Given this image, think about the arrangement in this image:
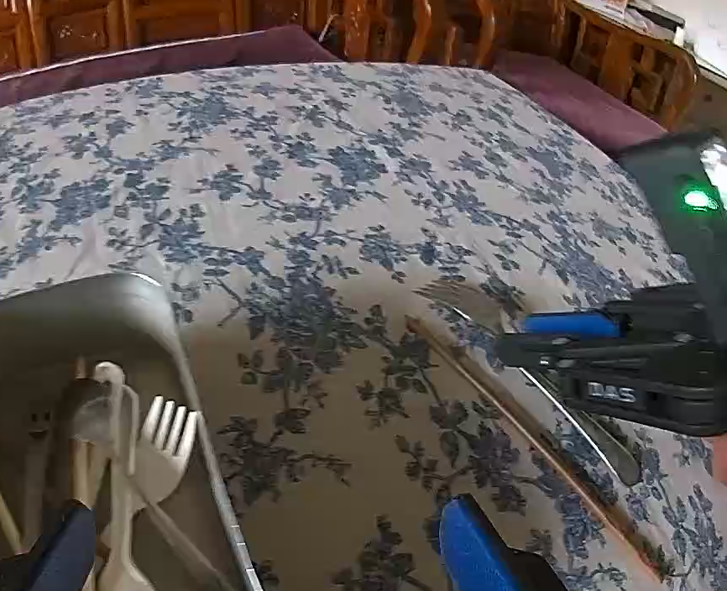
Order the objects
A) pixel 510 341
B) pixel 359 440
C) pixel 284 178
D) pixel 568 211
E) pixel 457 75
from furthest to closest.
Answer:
1. pixel 457 75
2. pixel 568 211
3. pixel 284 178
4. pixel 510 341
5. pixel 359 440

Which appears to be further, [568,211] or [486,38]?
[486,38]

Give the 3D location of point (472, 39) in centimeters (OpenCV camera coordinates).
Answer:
(22.6, -49.7, 90.1)

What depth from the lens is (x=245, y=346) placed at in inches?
10.63

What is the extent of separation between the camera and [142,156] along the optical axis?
41.0 cm

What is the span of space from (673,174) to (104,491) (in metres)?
0.250

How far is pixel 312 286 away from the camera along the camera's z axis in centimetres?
31.4

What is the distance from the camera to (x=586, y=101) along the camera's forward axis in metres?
1.060

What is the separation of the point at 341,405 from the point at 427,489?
0.060 meters

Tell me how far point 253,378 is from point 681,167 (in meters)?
0.215

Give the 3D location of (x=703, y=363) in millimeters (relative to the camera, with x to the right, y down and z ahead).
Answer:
(125, 19, 157)

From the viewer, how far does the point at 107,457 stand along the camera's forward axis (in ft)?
0.632

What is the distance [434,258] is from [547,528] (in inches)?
7.61

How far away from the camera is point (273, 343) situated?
0.274 metres

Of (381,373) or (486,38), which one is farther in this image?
(486,38)

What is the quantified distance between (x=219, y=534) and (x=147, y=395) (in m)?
0.079

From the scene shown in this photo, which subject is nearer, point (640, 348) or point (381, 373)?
point (640, 348)

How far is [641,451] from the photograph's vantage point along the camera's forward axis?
0.861 ft

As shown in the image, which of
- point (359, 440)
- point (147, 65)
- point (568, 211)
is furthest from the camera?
point (147, 65)

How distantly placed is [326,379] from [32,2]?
118.8 cm

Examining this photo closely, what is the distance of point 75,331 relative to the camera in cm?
22.2

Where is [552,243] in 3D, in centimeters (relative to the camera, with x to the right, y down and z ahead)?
(15.5, -4.5, 40.1)

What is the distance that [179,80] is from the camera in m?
0.559
